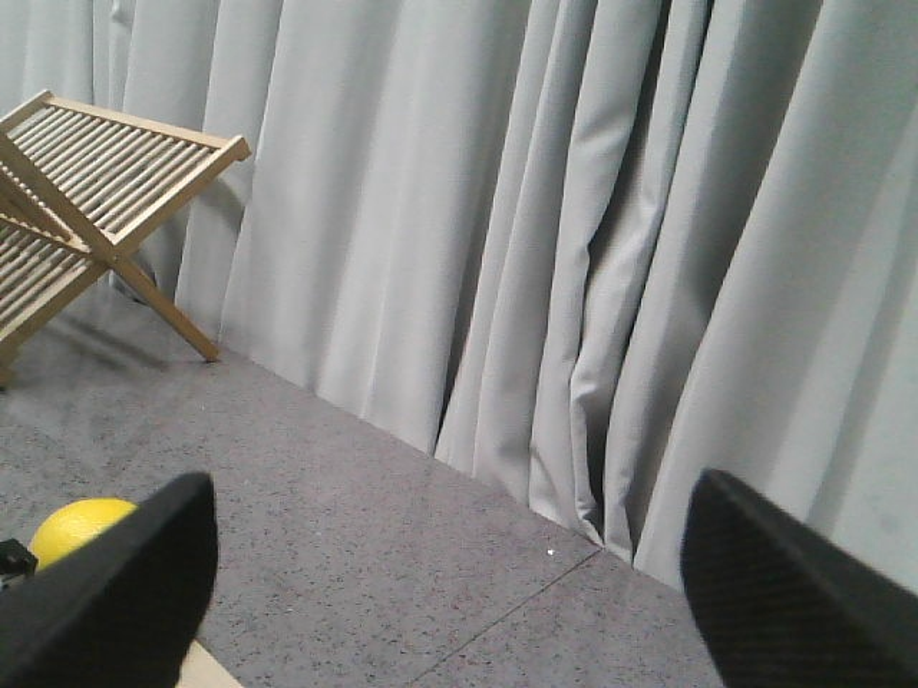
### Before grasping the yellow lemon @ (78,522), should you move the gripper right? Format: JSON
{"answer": false}

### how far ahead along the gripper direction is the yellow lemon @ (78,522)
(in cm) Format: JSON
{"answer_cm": 21.9}

